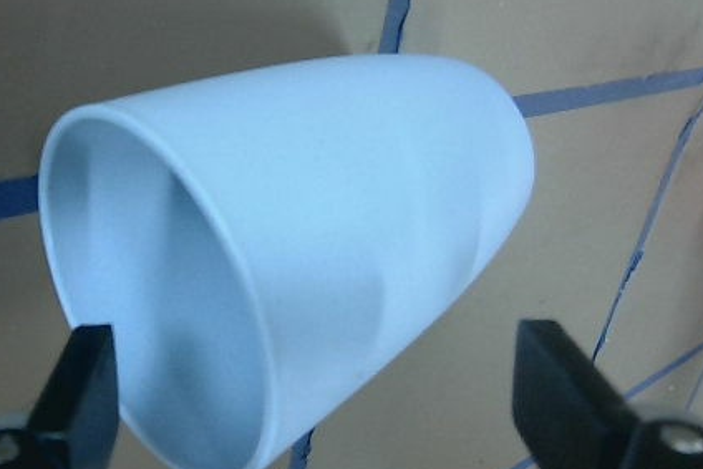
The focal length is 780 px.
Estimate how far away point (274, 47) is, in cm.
20.7
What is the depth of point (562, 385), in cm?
12.3
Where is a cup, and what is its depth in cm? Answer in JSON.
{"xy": [267, 227], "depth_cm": 13.1}
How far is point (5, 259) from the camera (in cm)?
18.3
